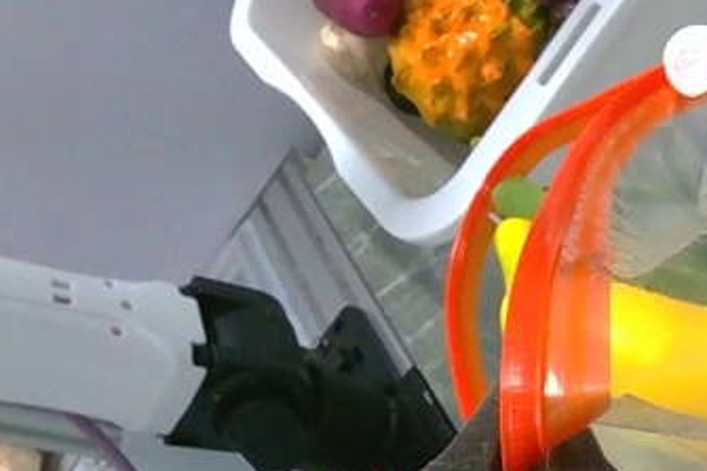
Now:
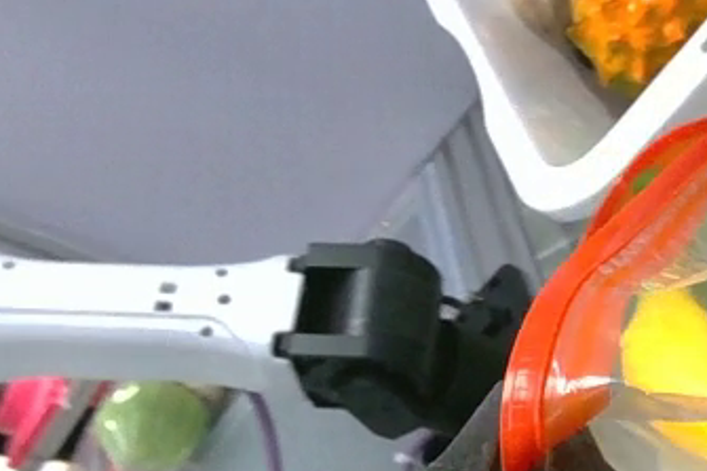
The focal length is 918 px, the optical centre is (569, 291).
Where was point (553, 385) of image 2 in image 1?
moved
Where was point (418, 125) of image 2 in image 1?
[234, 189]
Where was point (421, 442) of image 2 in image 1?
out of view
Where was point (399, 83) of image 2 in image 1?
[208, 145]
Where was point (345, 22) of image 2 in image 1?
[147, 89]
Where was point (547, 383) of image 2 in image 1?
moved
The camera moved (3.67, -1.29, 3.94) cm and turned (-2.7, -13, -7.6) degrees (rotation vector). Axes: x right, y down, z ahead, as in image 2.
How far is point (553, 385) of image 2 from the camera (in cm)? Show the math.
Same point in image 1: it moved, so can't triangulate
Depth: about 11.7 cm
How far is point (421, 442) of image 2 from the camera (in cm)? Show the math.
Same point in image 1: out of view, so can't triangulate
Depth: about 61.1 cm
